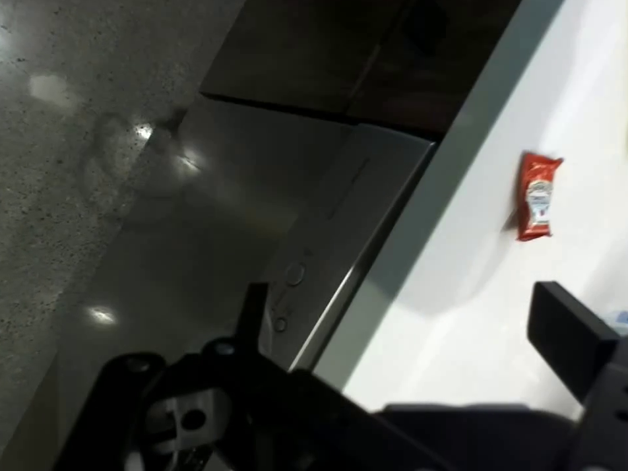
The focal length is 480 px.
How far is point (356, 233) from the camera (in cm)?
38.1
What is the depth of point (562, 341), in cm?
14.0
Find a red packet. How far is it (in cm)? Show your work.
Position in the image: (535, 196)
Endpoints: (528, 240), (542, 155)
Apparent size = sqrt((542 - 528)^2 + (240 - 155)^2) = 86 px
Actual size: about 6.3 cm
Depth = focal length * actual size / apparent size = 480 * 6.3 / 86 = 35.2 cm
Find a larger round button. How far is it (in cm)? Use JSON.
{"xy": [295, 274], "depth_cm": 40.8}
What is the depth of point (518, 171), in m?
0.35
